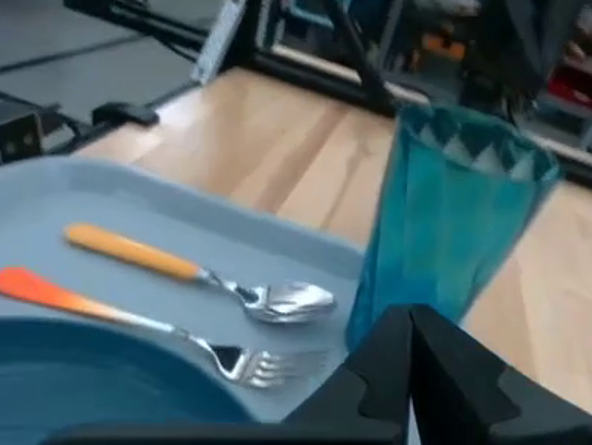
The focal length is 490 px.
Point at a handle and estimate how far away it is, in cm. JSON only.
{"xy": [99, 239], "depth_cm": 32.3}
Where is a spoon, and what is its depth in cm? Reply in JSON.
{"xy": [291, 302], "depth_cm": 31.2}
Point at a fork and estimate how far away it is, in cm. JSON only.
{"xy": [252, 369], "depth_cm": 28.2}
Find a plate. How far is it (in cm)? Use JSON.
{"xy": [0, 380], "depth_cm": 22.3}
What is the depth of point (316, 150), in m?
0.56
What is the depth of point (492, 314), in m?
0.40
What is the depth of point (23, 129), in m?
0.35
